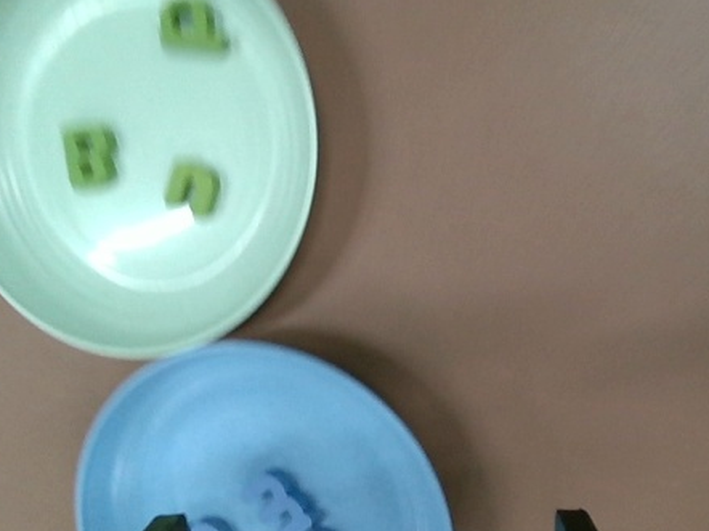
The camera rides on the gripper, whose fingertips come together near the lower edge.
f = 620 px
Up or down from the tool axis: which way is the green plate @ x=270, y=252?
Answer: The gripper should go up.
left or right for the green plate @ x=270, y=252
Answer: The answer is left.
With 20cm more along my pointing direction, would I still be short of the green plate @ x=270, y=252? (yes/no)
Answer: no
